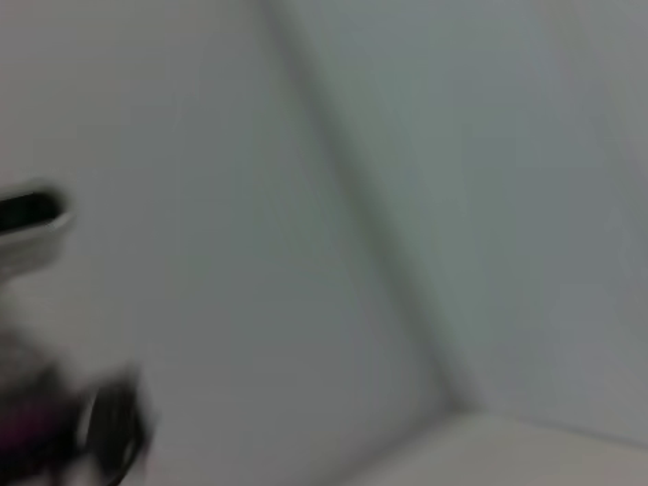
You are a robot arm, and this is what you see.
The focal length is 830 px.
Please tell me the depth of pixel (65, 313) as seen from the camera.
[A] 33.2 in
[B] 15.8 in
A
Determine the distance from pixel (262, 139) to pixel (301, 408).
[A] 11.8 in
[B] 6.6 in
A
Say the depth of pixel (192, 368).
[A] 129.9 in
[B] 67.2 in
[C] 34.8 in
[D] 18.0 in
C
Please report the distance between the lens and pixel (61, 139).
[A] 50.0 in
[B] 116.3 in
[C] 32.8 in
[D] 76.3 in
C
distance from camera to pixel (246, 30)?
[A] 35.4 in
[B] 12.7 in
[C] 59.2 in
[D] 21.2 in
A
Find the distance between pixel (262, 139) and the camera.
[A] 35.7 in
[B] 69.2 in
A
How far off is pixel (338, 214) from whoever took this picture?
[A] 168.7 in
[B] 79.0 in
[C] 17.3 in
[D] 37.0 in
D
